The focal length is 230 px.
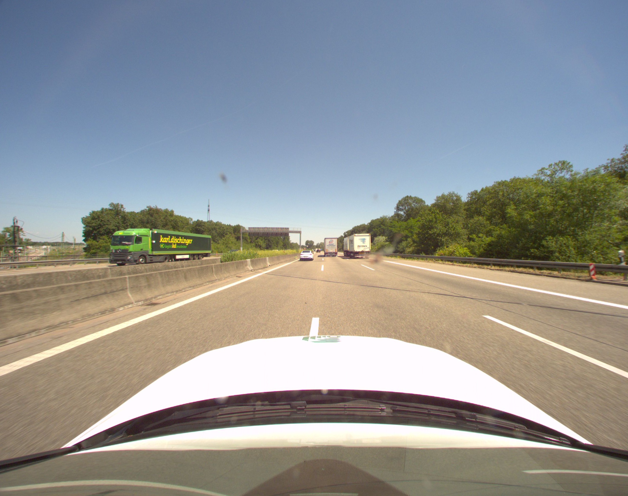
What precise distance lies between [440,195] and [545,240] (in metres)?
67.4

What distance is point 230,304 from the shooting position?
21.5ft

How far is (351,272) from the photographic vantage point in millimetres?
14999

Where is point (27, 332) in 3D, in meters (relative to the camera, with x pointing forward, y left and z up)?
(4.18, 5.18, -1.50)

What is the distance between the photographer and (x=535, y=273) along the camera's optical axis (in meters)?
12.7

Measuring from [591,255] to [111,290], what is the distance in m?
21.5

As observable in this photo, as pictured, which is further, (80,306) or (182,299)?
(182,299)

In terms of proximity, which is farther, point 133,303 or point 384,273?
point 384,273

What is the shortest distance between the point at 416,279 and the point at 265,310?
8006mm

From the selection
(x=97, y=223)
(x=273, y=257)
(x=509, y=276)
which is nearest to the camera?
(x=509, y=276)

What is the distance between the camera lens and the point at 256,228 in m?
76.3

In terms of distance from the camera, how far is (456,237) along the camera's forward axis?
35.4 meters

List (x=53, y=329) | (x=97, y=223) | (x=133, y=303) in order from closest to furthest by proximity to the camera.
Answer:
1. (x=53, y=329)
2. (x=133, y=303)
3. (x=97, y=223)

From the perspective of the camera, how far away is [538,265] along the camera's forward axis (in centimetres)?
1512

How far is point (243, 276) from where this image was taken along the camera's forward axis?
13.6 metres

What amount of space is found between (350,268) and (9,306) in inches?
613

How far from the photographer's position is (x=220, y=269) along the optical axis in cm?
1228

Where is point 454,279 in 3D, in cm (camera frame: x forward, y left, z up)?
(1106, -639, -153)

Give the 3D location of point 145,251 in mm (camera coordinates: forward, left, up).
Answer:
(25258, 18558, -513)

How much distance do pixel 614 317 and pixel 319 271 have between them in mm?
12617

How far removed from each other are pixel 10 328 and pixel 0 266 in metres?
23.8

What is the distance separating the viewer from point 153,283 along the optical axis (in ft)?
24.6

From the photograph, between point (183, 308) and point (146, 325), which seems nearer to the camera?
point (146, 325)
